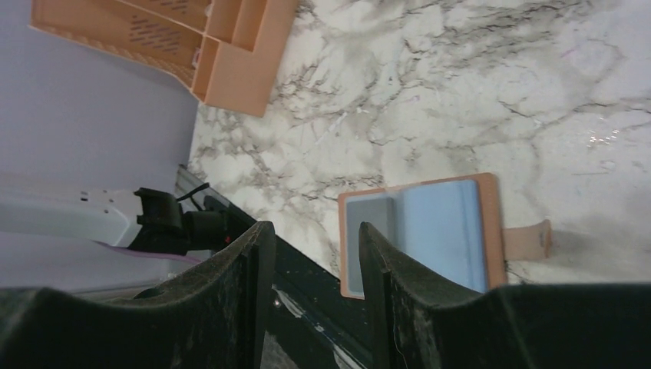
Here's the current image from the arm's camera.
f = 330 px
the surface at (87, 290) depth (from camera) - 69.5 cm
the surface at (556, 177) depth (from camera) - 21.1 cm
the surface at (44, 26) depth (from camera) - 53.8 cm
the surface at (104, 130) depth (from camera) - 66.1 cm
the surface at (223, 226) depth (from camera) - 53.5 cm
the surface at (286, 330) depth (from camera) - 41.1 cm
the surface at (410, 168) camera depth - 29.6 cm
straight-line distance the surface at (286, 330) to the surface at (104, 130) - 55.3 cm
